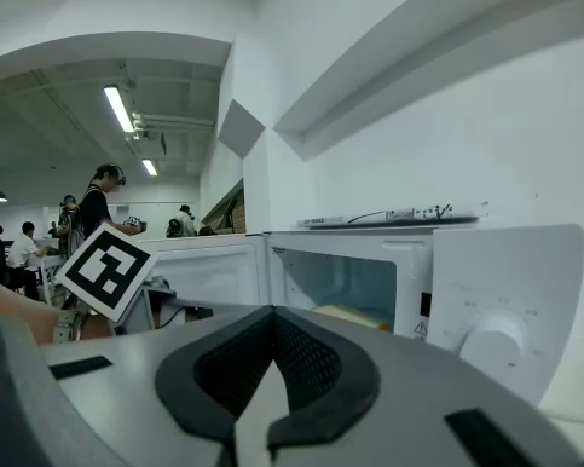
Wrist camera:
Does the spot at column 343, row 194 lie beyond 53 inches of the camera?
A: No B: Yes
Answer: A: No
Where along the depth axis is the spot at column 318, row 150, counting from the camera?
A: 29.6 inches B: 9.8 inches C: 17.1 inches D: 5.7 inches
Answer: A: 29.6 inches
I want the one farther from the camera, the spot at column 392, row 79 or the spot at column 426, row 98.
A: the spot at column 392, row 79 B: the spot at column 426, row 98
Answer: A: the spot at column 392, row 79
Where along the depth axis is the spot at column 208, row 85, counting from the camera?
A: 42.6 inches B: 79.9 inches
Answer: B: 79.9 inches
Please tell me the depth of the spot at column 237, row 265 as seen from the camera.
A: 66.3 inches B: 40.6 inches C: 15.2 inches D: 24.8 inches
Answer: C: 15.2 inches
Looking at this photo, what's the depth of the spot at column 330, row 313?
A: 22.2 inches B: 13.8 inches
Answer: B: 13.8 inches
